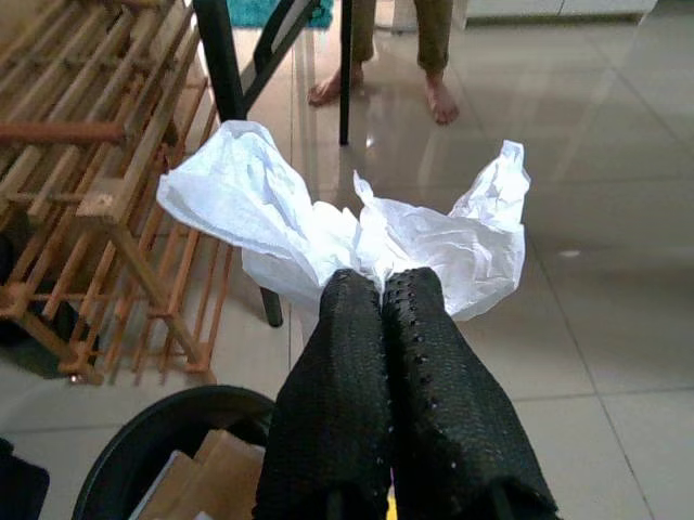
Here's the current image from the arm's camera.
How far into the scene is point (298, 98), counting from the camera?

That's 123.9 centimetres.

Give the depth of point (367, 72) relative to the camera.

It's 131.3 centimetres away.

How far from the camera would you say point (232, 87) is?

About 44.3 centimetres from the camera.

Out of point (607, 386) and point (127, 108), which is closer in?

It's point (127, 108).

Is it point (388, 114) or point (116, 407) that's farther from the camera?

I'd go with point (388, 114).

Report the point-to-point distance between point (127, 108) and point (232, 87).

Close to 13.0 centimetres.

